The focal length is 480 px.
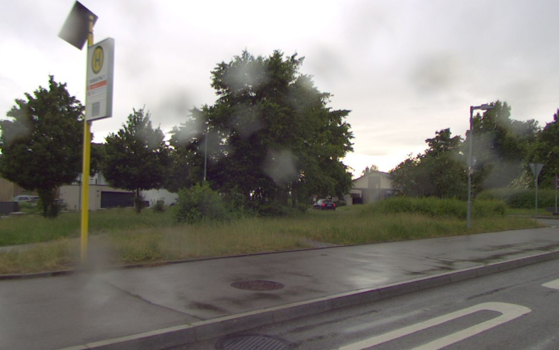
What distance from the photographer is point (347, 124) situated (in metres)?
33.7

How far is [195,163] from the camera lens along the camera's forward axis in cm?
2216

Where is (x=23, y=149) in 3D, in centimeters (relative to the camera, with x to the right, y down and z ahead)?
(-1145, -110, 2063)

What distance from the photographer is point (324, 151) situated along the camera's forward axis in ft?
100.0

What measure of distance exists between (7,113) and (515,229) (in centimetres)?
2249

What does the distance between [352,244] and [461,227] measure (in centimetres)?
664

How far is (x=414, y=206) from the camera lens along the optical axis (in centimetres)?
2086

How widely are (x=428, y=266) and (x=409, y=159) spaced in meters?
16.6

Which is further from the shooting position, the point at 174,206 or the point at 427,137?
the point at 427,137

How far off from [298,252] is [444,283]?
11.0ft

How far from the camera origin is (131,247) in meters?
8.44

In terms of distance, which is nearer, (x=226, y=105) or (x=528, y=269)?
(x=528, y=269)

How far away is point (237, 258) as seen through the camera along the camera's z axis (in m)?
9.42

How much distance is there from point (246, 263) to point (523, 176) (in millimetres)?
43294

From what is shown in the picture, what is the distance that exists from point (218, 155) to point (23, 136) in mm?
8745

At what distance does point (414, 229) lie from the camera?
15.3m

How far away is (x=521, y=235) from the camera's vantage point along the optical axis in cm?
1702

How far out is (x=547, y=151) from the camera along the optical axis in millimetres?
46011

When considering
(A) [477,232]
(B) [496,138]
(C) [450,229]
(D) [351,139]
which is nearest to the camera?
(C) [450,229]

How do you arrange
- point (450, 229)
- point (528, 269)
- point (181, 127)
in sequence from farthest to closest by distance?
point (181, 127), point (450, 229), point (528, 269)

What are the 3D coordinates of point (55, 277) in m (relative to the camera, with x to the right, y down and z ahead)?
(-3.36, 1.47, 6.86)

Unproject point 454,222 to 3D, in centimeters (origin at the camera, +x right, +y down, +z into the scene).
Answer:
(629, 168, 1808)

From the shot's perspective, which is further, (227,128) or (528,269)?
(227,128)
